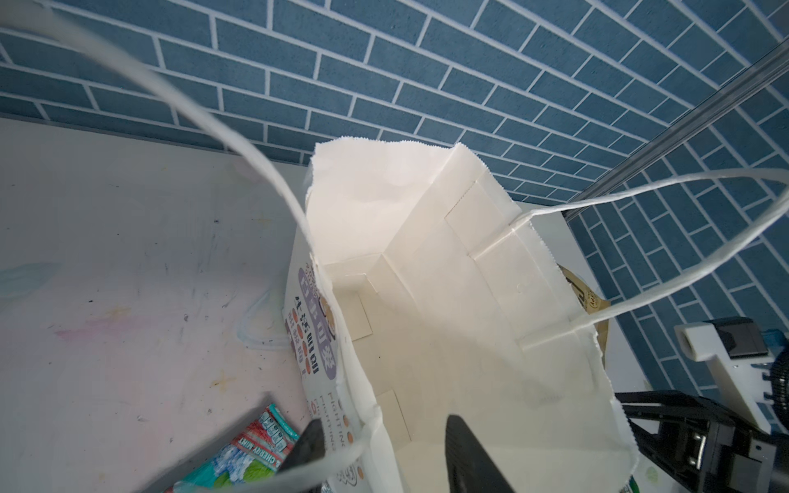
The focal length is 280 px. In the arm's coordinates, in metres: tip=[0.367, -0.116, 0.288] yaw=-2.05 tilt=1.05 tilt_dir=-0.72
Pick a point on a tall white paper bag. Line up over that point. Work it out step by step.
Tall white paper bag: at (448, 299)
Where the gripper would land: (349, 434)
Offset right in the picture ≈ 0.108 m
Offset up in the picture ≈ 0.106 m
Picture right, in the arm's axes = (cos(yaw), sin(yaw)) = (cos(-2.05), sin(-2.05)) = (-0.461, -0.887)
Picture up, in the arm's axes = (-sin(yaw), cos(yaw)) = (0.887, -0.461)
Move = offset right × picture right + offset up × picture up = 0.108 × (-0.461, -0.887) + 0.106 × (0.887, -0.461) = (0.044, -0.145) m
Goal = tip + move = (0.367, -0.116) + (0.044, -0.145) = (0.411, -0.261) m
Distance to move = √(0.044² + (-0.145)²) = 0.152 m
Lined up before the move (within 0.02 m)? 0.152 ≥ 0.02, so no
